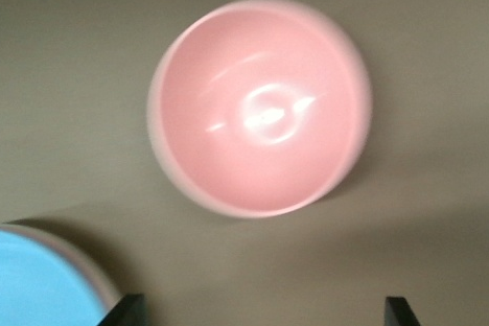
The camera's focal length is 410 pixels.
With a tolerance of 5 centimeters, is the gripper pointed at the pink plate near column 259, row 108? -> No
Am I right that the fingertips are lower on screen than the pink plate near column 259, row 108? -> Yes
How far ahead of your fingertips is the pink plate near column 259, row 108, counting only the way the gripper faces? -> About 13.9 centimeters
